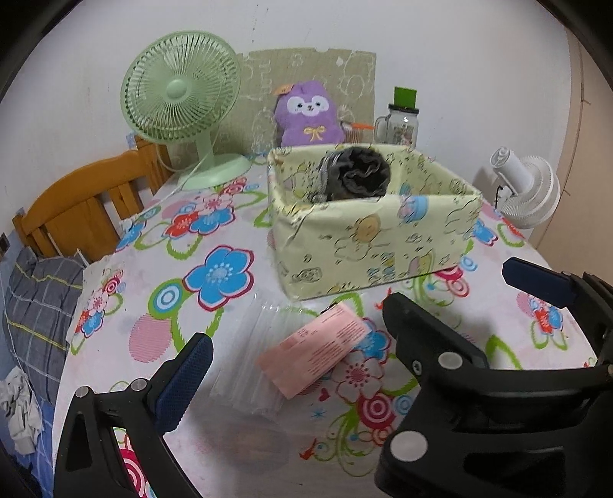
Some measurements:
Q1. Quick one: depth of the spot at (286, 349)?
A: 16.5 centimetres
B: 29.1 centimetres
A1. A

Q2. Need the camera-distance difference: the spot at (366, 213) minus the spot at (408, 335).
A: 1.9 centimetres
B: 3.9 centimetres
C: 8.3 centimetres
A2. C

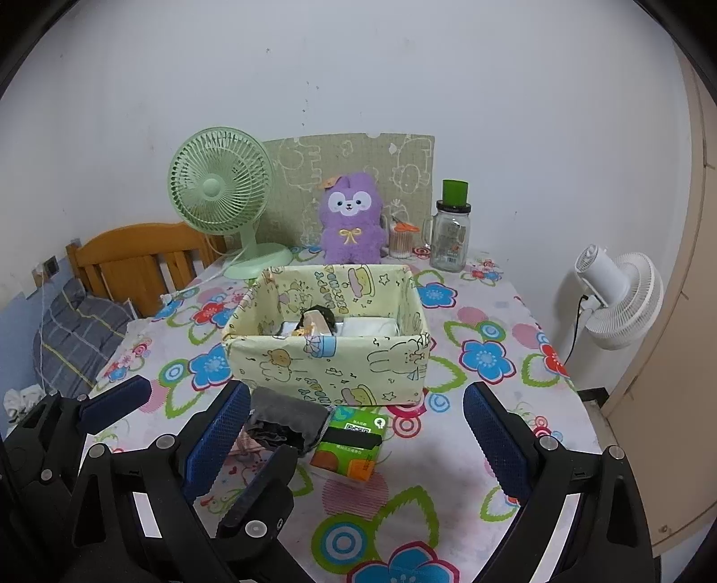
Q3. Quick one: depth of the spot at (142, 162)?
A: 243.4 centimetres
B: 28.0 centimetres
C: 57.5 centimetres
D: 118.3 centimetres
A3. C

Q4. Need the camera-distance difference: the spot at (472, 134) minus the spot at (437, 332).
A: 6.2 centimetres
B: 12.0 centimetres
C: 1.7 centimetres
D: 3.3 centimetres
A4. B

